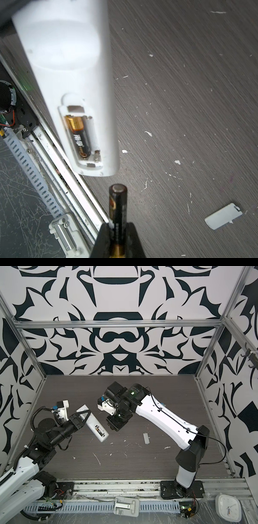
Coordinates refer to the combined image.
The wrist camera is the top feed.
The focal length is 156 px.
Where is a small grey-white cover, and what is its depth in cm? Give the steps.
Location: (223, 216)
Edge pixels: (208, 225), (238, 207)
Apparent span = √((238 − 208)² + (225 − 207)²) = 35 px
Real span ≈ 6.2 cm
Distance from the camera = focal length × real span ÷ apparent span = 156 × 6.2 ÷ 35 = 27.6 cm
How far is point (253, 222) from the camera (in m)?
0.281
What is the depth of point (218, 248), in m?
0.304
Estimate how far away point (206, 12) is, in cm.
25.6
